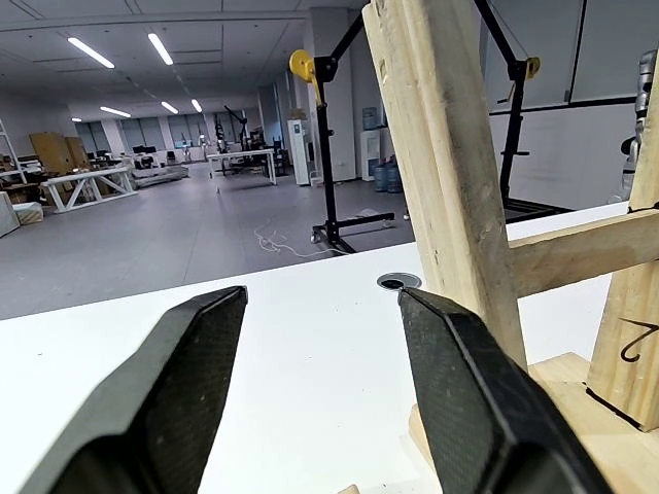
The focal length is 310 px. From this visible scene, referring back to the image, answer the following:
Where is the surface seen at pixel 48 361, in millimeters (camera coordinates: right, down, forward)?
(-292, 96, 324)

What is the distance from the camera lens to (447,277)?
0.428 ft

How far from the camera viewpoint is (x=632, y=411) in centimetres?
17.7

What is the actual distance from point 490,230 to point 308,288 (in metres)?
0.325

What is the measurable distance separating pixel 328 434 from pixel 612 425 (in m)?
0.171

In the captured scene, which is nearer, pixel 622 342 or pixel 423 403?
pixel 423 403

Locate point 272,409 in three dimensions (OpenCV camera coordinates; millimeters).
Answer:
(-44, 108, 243)

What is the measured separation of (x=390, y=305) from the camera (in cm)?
36.7

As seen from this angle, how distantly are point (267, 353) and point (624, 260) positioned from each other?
27.0cm

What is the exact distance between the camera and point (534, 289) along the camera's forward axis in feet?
0.462

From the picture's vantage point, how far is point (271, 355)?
0.302 meters

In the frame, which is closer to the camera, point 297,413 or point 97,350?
point 297,413

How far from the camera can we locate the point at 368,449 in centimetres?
20.7

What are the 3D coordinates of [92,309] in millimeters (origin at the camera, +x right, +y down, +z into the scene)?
(-317, 52, 419)

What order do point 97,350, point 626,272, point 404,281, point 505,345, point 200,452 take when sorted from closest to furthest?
point 200,452 < point 505,345 < point 626,272 < point 97,350 < point 404,281

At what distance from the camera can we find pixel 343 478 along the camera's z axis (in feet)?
0.628

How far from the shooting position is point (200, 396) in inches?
2.70

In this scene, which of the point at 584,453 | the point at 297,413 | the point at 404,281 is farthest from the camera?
the point at 404,281

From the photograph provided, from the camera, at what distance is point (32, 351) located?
34.2 cm

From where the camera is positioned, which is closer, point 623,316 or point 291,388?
point 623,316

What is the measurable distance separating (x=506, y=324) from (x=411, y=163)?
74mm

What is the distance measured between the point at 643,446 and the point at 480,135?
195 millimetres

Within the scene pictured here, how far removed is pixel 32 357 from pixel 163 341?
0.399 m
